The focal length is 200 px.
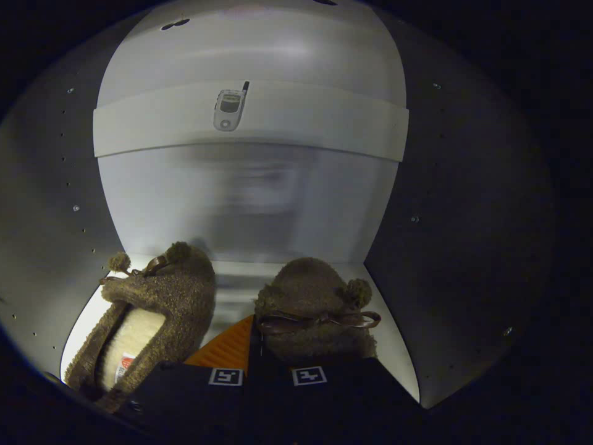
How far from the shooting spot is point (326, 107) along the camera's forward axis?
15.7 cm

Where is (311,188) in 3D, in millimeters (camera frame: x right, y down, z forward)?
(15, -38, 198)

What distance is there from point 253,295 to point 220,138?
0.596 ft

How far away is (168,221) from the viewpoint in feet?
0.638

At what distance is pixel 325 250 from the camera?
243 millimetres

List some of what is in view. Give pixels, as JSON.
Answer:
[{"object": "shoe cabinet", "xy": [54, 204]}]

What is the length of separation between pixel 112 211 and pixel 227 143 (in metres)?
0.175

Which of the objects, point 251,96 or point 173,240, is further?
point 173,240

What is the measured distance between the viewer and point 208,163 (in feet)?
0.558

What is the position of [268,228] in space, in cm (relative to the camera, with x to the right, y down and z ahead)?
(-3.0, 0.7, 21.7)

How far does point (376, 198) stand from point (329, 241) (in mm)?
79

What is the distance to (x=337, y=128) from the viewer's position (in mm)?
168

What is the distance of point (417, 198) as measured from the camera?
169 mm

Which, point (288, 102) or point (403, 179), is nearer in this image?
point (288, 102)

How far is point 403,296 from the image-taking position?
0.568ft

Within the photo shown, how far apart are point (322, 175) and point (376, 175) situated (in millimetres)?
59

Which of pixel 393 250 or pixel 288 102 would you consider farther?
pixel 393 250

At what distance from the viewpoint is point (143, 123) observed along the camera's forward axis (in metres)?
0.133
